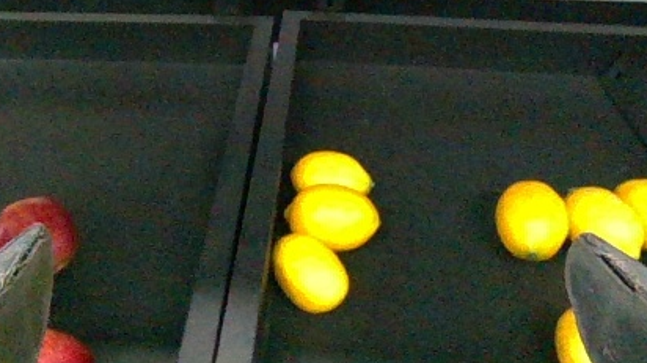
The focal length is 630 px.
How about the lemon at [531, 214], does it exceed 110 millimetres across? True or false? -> false
